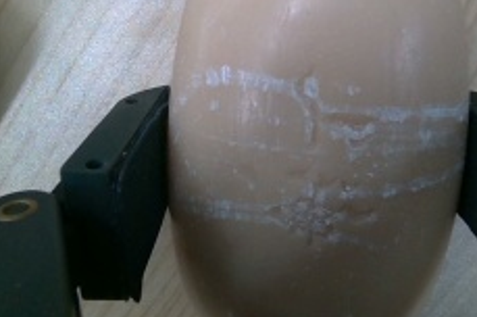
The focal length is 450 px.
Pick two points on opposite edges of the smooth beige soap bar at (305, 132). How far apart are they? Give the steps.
True size: about 5.0 cm
Opposite edges: (169, 132), (465, 132)
Size in the image = 465 - 169 = 296 px
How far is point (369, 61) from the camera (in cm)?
6.8
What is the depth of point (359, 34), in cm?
6.8
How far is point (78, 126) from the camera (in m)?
0.105
